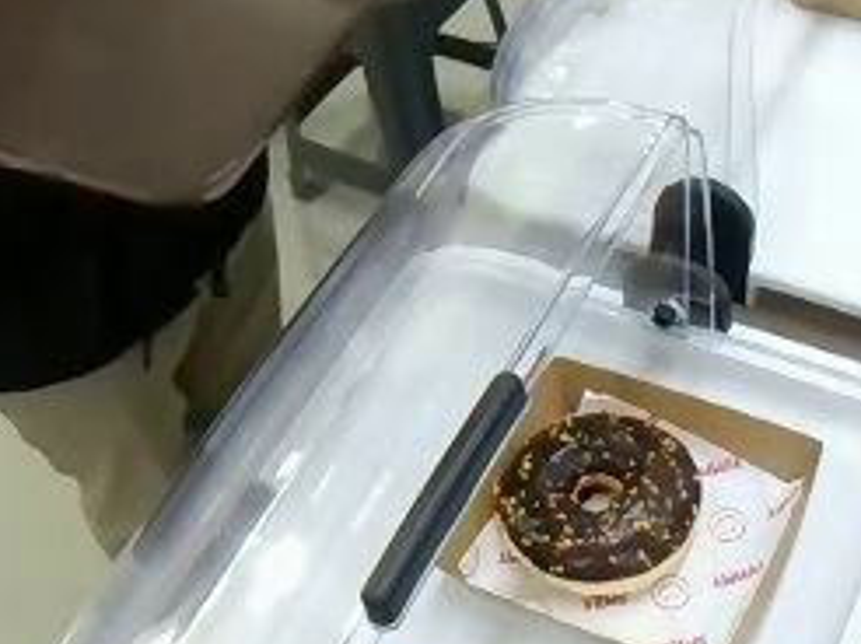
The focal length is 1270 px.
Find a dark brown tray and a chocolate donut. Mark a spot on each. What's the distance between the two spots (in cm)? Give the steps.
Dark brown tray: pixel (127, 26), depth: about 53.4 cm
Chocolate donut: pixel (600, 495), depth: about 60.3 cm
Difference across the image: about 30.3 cm
Depth difference = 60.3 - 53.4 = 6.9 cm
Distance = sqrt(difference across the image^2 + depth difference^2) = sqrt(30.3^2 + 6.9^2) = 31.1 cm
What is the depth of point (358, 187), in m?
2.09
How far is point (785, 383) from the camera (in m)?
0.66
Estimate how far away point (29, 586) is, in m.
1.66
